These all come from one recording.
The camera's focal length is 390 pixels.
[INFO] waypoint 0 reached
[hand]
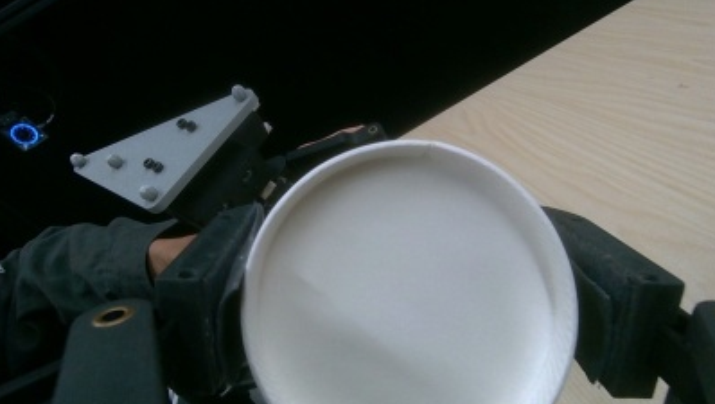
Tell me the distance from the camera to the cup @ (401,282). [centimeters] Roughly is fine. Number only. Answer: 7
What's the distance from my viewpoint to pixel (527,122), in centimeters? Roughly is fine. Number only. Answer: 40
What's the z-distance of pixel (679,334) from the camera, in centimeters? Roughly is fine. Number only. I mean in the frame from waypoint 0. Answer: 7
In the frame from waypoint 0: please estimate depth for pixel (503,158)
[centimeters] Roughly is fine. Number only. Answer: 38
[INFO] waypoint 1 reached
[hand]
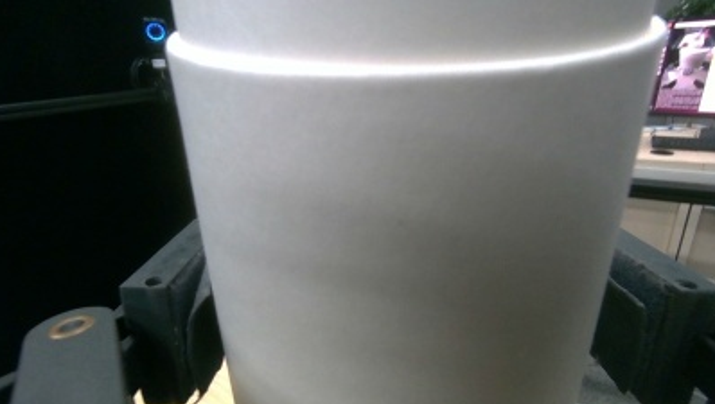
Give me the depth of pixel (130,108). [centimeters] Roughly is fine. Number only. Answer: 107
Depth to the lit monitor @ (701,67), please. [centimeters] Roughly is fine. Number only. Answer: 149
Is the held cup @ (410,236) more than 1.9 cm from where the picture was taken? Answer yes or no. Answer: yes
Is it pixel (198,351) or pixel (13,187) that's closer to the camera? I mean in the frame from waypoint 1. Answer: pixel (198,351)
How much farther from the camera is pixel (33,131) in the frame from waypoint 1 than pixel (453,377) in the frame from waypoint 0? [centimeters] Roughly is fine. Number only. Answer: 85
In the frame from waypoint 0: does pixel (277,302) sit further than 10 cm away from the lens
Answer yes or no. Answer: no
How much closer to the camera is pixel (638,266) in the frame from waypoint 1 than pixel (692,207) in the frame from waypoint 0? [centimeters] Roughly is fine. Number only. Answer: 19
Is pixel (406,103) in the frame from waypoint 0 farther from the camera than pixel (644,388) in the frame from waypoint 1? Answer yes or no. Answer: yes
